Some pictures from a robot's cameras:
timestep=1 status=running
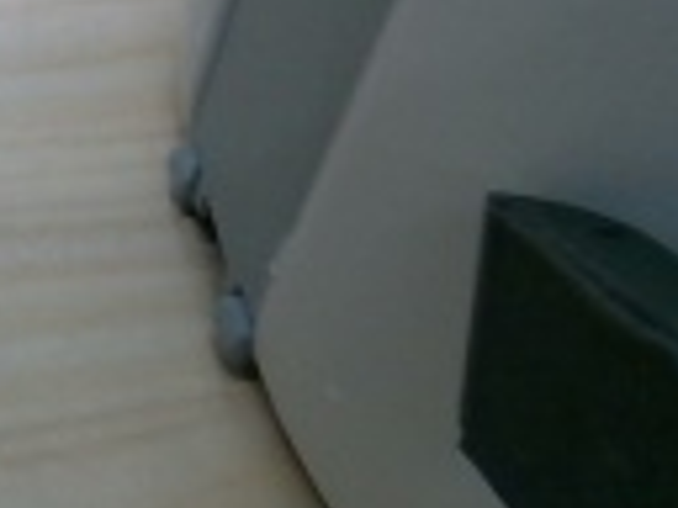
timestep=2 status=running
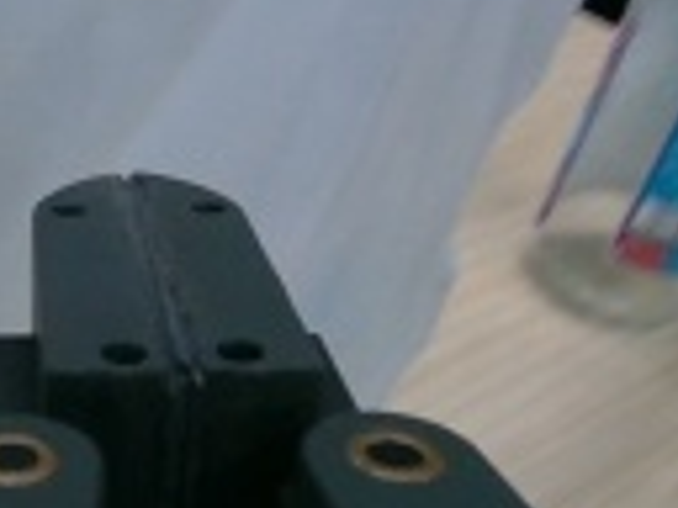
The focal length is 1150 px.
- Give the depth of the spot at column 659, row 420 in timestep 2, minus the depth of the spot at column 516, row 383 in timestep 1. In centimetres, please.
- 32.2 cm.
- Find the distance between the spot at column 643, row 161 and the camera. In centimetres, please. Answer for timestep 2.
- Around 41.9 cm.
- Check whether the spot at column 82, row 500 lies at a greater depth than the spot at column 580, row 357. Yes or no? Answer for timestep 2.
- No.
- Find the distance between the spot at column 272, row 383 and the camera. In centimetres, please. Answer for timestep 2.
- Around 8.1 cm.
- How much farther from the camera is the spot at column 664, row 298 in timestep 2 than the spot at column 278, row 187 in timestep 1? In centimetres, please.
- 29.2 cm.
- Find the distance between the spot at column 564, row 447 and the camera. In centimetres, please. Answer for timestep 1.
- Around 9.3 cm.
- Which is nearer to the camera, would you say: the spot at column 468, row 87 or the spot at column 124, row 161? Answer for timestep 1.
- The spot at column 468, row 87.
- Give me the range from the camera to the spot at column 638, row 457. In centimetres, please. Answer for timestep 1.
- Around 8.6 cm.
